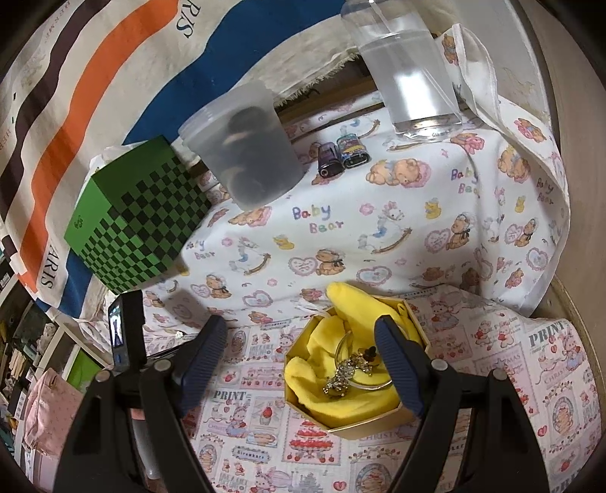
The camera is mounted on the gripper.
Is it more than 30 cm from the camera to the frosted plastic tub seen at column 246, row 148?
No.
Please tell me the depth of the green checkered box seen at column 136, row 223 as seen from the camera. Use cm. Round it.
Approximately 19 cm.
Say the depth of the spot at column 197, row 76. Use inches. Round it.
Approximately 8 in.
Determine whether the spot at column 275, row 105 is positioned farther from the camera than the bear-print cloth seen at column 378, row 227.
Yes.
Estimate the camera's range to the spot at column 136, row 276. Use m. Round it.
Approximately 0.23 m.
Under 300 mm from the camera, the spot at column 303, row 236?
Yes.
